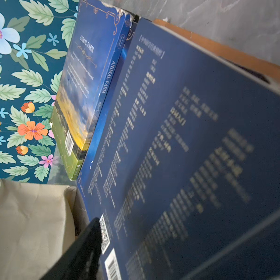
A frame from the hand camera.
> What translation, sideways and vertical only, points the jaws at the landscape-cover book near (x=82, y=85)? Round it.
8 cm to the left and 5 cm up to line up with the landscape-cover book near (x=82, y=85).
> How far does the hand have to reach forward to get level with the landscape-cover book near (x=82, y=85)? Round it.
14 cm from the fingertips.
